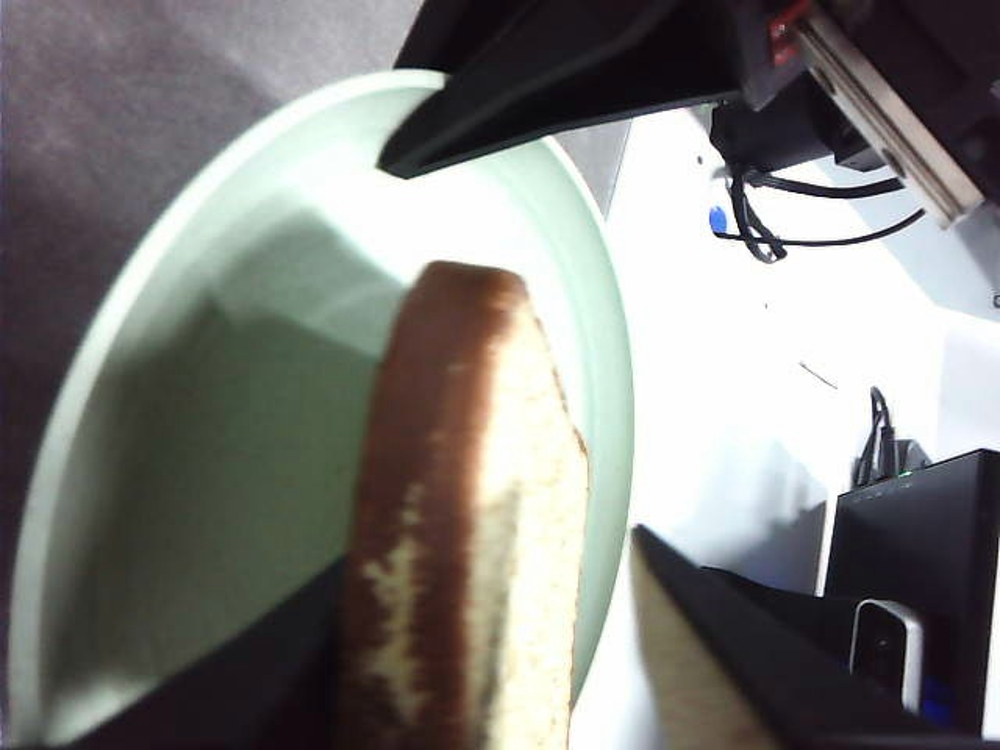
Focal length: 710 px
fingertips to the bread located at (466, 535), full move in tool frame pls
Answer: 0.6 centimetres to the left, 2.7 centimetres up, 3.8 centimetres back
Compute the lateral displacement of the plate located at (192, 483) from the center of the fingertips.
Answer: 5.8 centimetres to the left
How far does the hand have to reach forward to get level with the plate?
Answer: 0.8 centimetres
